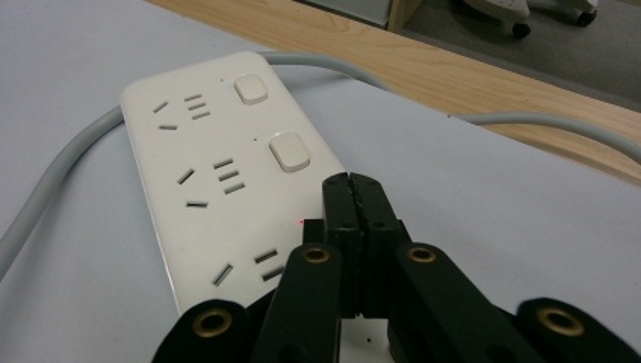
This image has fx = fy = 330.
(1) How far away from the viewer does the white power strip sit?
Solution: Estimated at 12.4 cm.
